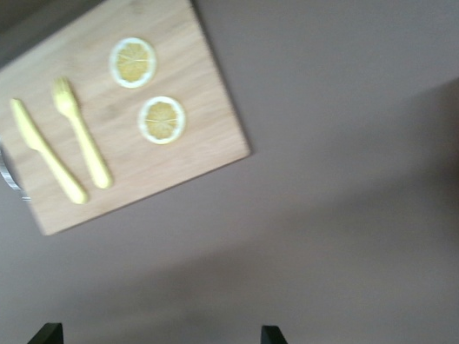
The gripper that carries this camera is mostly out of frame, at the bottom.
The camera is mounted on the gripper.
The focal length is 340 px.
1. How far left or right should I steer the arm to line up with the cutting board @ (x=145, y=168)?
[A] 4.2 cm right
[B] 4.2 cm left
B
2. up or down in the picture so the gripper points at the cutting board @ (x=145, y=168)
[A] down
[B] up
B
